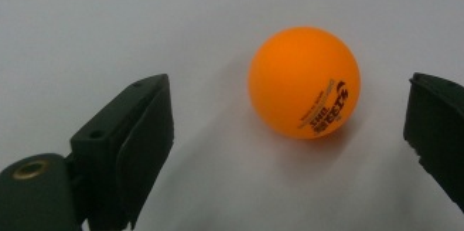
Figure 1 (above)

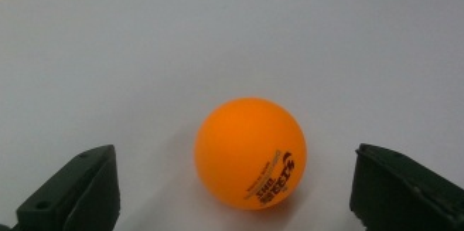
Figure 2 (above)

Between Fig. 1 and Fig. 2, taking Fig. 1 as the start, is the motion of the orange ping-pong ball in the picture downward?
yes

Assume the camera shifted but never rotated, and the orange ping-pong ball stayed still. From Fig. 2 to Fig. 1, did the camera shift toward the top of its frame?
no

